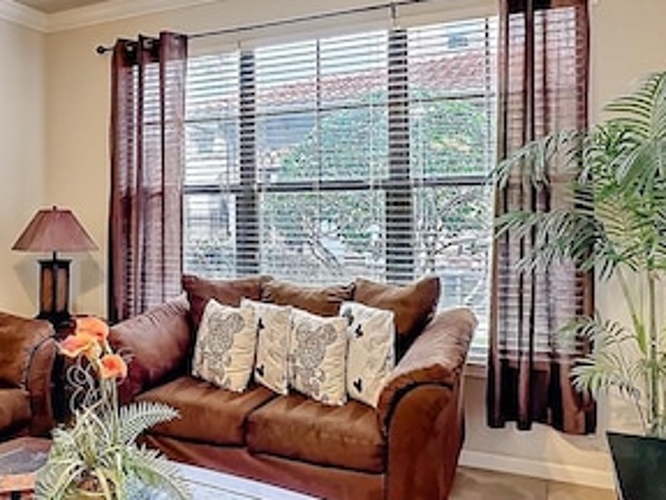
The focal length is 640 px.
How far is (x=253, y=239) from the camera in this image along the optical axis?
3844mm

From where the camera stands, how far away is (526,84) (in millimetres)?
3198

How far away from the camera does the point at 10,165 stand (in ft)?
13.0

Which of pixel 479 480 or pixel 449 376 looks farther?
pixel 479 480

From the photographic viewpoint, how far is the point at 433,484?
260 cm

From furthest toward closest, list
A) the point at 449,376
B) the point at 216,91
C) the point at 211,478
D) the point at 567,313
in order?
1. the point at 216,91
2. the point at 567,313
3. the point at 449,376
4. the point at 211,478

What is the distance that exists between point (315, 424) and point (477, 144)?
5.43 feet

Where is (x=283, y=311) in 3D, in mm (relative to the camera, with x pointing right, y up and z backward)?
(-266, -290, -3158)

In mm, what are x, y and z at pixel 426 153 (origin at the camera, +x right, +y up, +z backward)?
(461, 520, -3516)

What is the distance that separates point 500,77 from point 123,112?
222cm

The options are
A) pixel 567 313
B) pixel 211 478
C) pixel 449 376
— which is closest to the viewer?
pixel 211 478

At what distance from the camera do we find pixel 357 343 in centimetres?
299

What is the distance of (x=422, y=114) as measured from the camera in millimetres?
3510

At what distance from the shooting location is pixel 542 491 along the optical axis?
10.7 ft

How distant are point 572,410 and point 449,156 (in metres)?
1.32

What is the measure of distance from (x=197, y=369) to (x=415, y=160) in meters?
1.58

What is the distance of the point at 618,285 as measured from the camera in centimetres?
329

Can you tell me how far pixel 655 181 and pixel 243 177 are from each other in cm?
208

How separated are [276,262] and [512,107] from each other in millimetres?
1519

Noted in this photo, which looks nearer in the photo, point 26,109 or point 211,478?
point 211,478

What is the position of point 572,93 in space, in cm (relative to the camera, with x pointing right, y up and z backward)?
(107, 74, -319)

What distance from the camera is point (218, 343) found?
10.3 ft

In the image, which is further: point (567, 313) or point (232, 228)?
point (232, 228)
